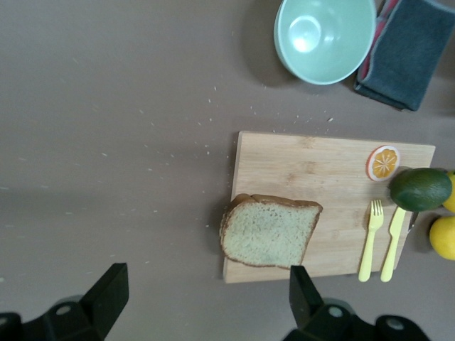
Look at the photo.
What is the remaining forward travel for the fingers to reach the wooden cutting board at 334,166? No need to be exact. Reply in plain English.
25 centimeters or so.

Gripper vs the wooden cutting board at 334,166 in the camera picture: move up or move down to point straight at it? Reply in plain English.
Go up.

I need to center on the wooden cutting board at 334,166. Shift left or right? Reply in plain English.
Right, judging by the image.

